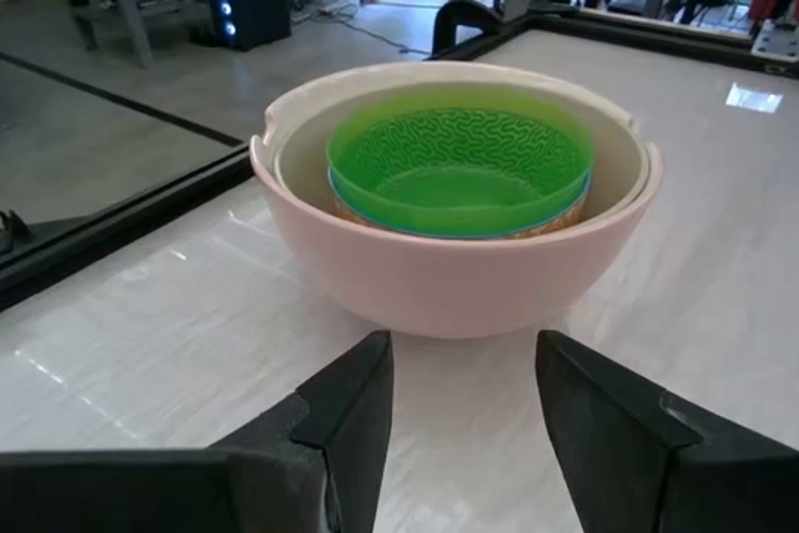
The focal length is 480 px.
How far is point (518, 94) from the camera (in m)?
0.275
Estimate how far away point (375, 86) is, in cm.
28.0
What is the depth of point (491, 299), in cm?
18.4
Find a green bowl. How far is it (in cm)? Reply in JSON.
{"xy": [463, 162], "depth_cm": 28.9}
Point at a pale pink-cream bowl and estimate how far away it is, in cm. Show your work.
Pixel: (437, 287)
Opposite edges: (270, 200), (650, 200)
Size in the image = 650 - 270 = 380 px
Actual size ≈ 14.9 cm
Depth = focal length * actual size / size in the image = 480 * 14.9 / 380 = 18.8 cm
